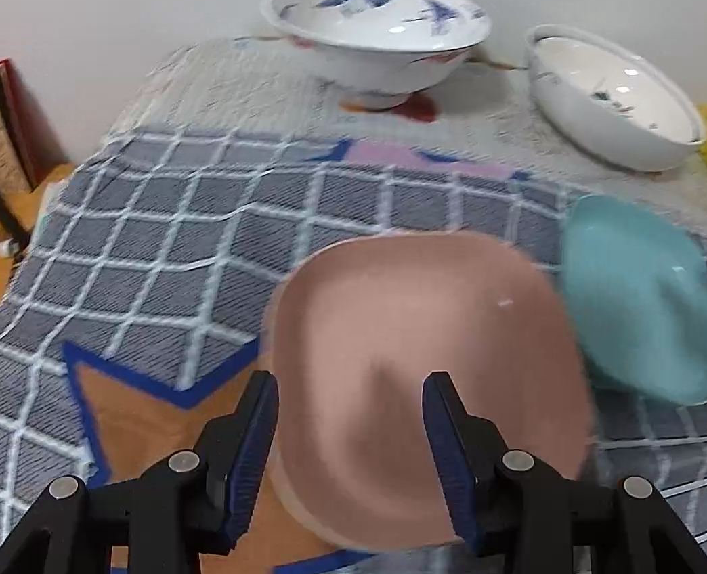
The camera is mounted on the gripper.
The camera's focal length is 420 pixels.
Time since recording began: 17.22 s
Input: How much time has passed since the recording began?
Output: 17.22 seconds have passed since the recording began.
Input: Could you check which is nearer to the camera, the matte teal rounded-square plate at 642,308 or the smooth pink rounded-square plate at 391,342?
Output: smooth pink rounded-square plate
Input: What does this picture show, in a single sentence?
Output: It shows a gripper's view of dishes and bowls set out on patterned cloths, with its dark fingers in front of a pink dish.
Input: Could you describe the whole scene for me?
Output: A pink rounded-square dish sits on a grey cloth with a white grid pattern and star shapes edged in blue, with a teal dish to its right. Behind them, two white bowls with painted decoration stand on a pale textured cloth near a light wall. Dark gripper fingers reach in from the bottom of the view.
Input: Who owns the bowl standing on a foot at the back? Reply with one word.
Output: Unknown
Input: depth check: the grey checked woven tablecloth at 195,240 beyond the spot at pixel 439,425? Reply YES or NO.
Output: YES
